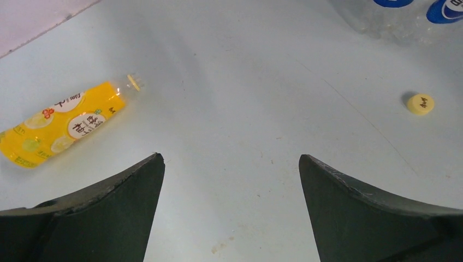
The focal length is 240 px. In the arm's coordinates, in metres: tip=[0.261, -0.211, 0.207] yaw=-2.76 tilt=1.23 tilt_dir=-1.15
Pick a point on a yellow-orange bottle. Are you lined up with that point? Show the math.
Yellow-orange bottle: at (39, 138)
Going straight down, the gripper lands at: (248, 190)
Error right in the image ≈ -0.290 m
Error up in the image ≈ 0.069 m
Image right, in the arm's axes = (cos(yaw), sin(yaw)) = (cos(-2.76), sin(-2.76)) = (-0.928, -0.372)
Image up, in the arm's axes = (-sin(yaw), cos(yaw)) = (0.372, -0.928)
Move = error right × image right + error up × image up = -0.290 × (-0.928, -0.372) + 0.069 × (0.372, -0.928) = (0.295, 0.044) m
Target = tip + move = (0.261, -0.211) + (0.295, 0.044) = (0.556, -0.167) m
Distance to move = √(0.295² + 0.044²) = 0.298 m
Lined up (within 0.02 m)? 0.298 ≥ 0.02, so no
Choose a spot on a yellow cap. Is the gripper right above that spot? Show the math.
Yellow cap: at (420, 103)
Going straight down, the gripper lands at: (248, 190)
Error right in the image ≈ 0.250 m
Error up in the image ≈ 0.115 m
Image right, in the arm's axes = (cos(yaw), sin(yaw)) = (cos(-2.76), sin(-2.76)) = (-0.928, -0.372)
Image up, in the arm's axes = (-sin(yaw), cos(yaw)) = (0.372, -0.928)
Move = error right × image right + error up × image up = 0.250 × (-0.928, -0.372) + 0.115 × (0.372, -0.928) = (-0.189, -0.200) m
Target = tip + move = (0.261, -0.211) + (-0.189, -0.200) = (0.072, -0.411) m
Distance to move = √((-0.189)² + (-0.200)²) = 0.275 m
Lined up (within 0.02 m)? 0.275 ≥ 0.02, so no
